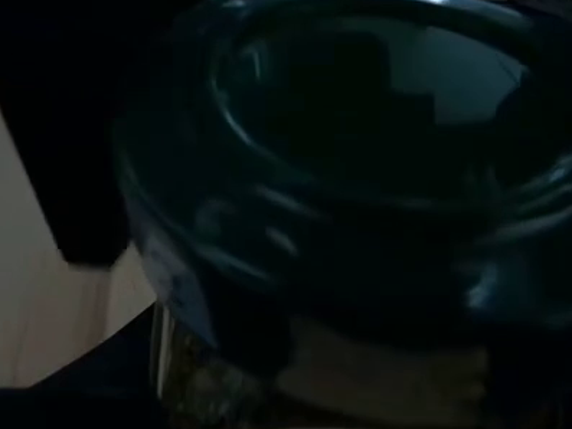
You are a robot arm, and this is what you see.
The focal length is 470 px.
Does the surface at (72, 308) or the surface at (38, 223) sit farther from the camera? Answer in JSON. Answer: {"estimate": "surface at (38, 223)"}
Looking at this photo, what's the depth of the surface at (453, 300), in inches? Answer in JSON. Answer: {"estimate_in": 2.1}
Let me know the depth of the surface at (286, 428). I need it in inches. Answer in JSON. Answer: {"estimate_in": 2.7}
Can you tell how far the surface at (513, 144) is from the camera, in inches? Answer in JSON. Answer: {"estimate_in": 2.6}
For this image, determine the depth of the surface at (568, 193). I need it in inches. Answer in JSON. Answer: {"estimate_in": 2.3}
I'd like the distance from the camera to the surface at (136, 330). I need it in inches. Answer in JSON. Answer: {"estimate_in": 2.9}
